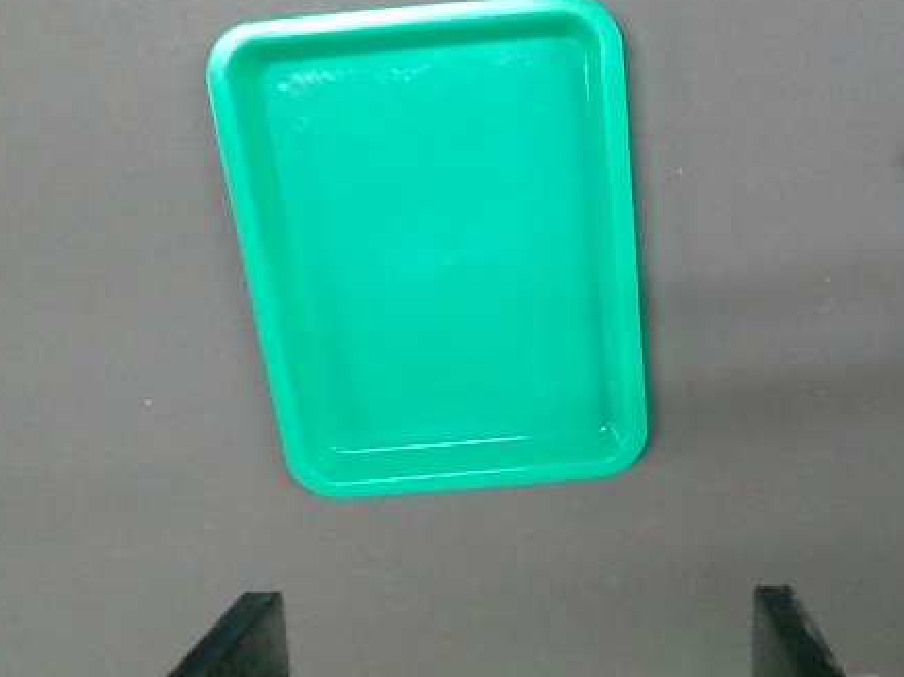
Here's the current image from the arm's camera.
Prompt: Find the gripper displacement, left-right and up-down in the camera view, that aligns it with the green tray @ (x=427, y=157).
Response: left: 8.9 cm / up: 15.3 cm

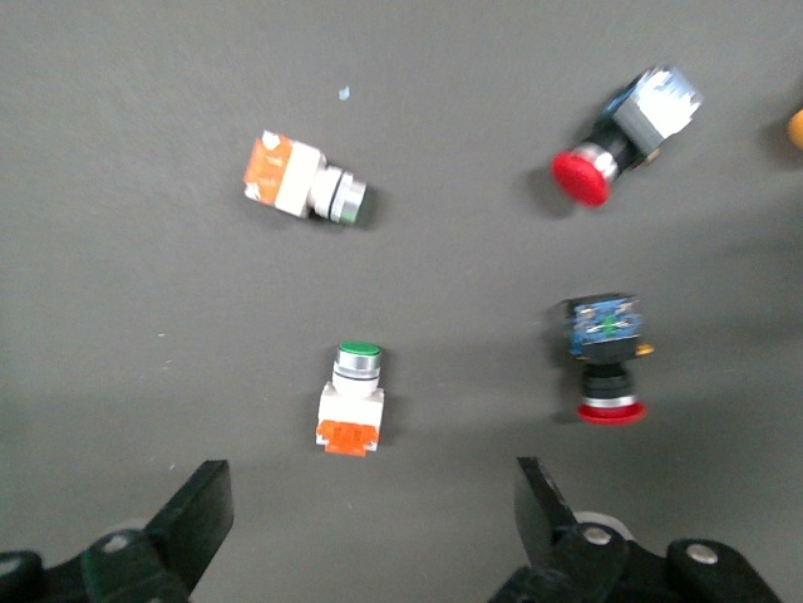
Prompt: Find the gripper displacement, left-right and up-down in the camera view, that aligns it with the green button @ (x=358, y=348).
Response: left: 1.8 cm / up: 2.6 cm

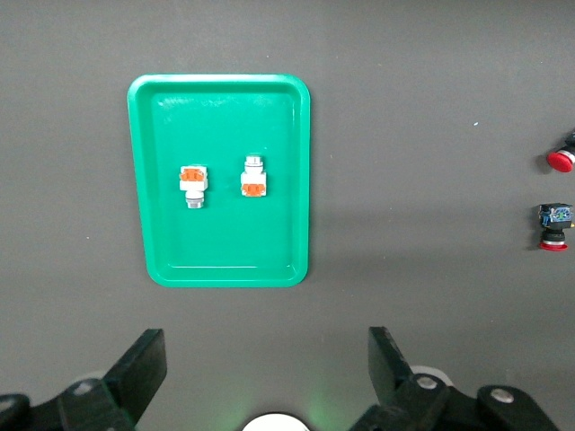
Prompt: Find the gripper displacement, left-right and up-down in the camera view, that aligns it with the green tray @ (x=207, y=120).
Response: left: 11.8 cm / up: 18.0 cm

